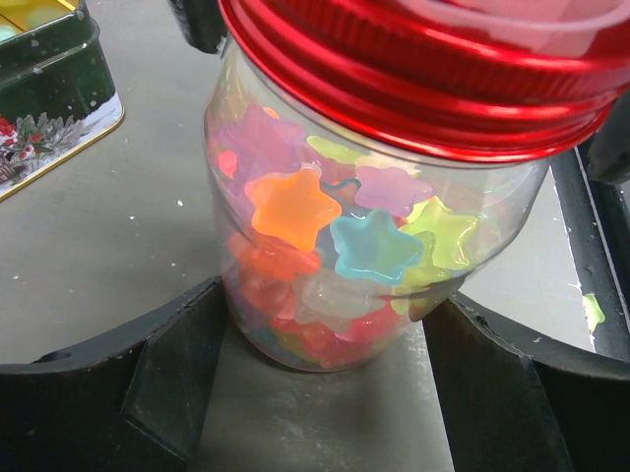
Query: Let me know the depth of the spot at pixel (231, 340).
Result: 145 mm, roughly.
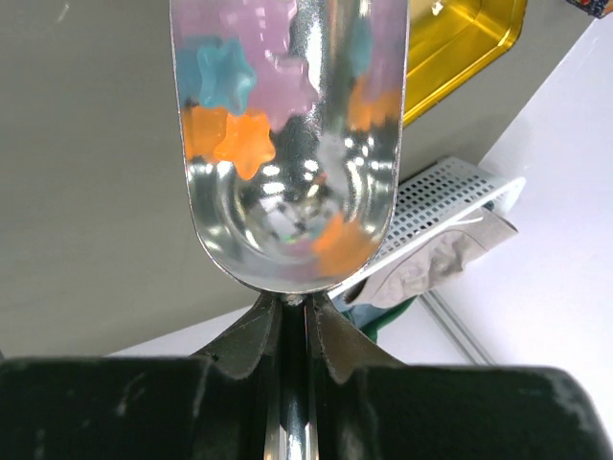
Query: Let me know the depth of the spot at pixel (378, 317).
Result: 650 mm, roughly.
